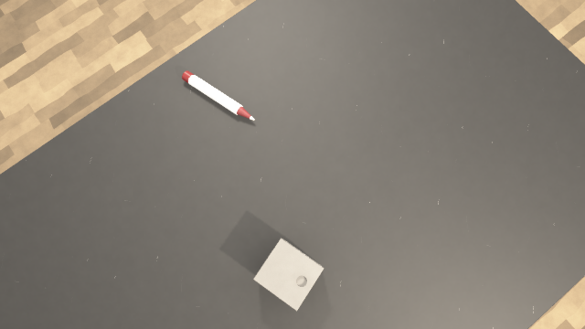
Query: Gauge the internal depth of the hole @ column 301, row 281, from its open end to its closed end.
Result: 0.004 meters.
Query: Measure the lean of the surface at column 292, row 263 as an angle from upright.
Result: 90°.
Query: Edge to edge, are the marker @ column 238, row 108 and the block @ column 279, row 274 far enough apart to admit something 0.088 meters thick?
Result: Yes.
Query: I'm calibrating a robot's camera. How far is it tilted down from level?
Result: 77°.
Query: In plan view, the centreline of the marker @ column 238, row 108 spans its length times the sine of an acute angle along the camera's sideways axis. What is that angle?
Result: 51°.
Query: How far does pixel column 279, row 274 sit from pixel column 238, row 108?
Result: 0.246 meters.
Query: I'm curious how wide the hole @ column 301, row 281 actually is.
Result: 0.014 meters.
